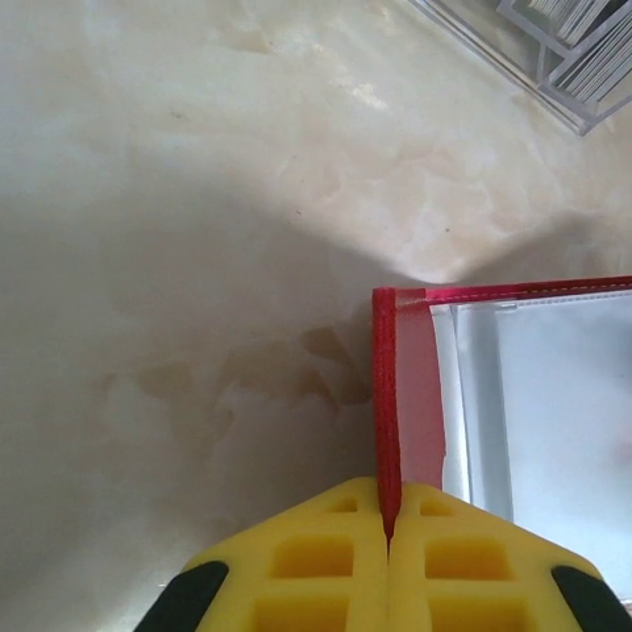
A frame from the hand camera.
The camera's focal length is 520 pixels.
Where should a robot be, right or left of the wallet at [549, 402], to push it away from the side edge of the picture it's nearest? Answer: right
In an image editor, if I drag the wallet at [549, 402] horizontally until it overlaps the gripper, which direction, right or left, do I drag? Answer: left
